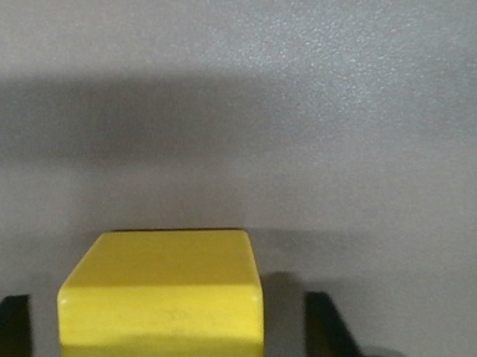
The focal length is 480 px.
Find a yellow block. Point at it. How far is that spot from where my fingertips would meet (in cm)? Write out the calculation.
Where the fingertips would meet: pixel (168, 304), depth ≈ 16.4 cm
Yellow block: pixel (162, 306), depth ≈ 11.7 cm
Forward = object depth - fingertip depth = 11.7 - 16.4 = -4.7 cm
Right of the fingertips ≈ 0.2 cm
Down from the fingertips ≈ -1.6 cm
Distance = sqrt(forward^2 + right^2 + down^2) = sqrt((-4.7)^2 + 0.2^2 + (-1.6)^2) = 5.0 cm
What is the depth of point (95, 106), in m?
0.162
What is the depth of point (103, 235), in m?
0.161
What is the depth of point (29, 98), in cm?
16.3
